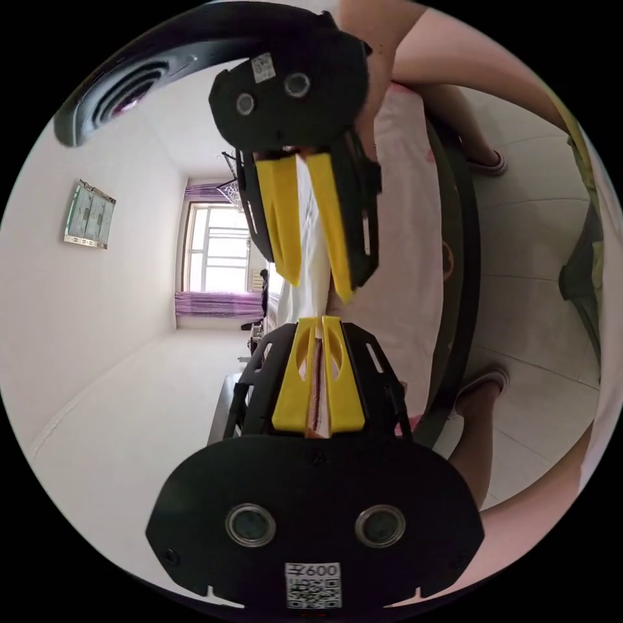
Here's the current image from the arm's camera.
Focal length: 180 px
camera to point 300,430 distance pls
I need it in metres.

Approximately 0.062 m.

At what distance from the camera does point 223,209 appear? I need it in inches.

Around 157.5 in.

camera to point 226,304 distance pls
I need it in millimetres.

About 4356 mm from the camera.

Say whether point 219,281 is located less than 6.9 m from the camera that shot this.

Yes

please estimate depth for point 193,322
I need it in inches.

Somewhere near 165.7 in.

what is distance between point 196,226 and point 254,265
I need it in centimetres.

My estimate is 193.3 cm.

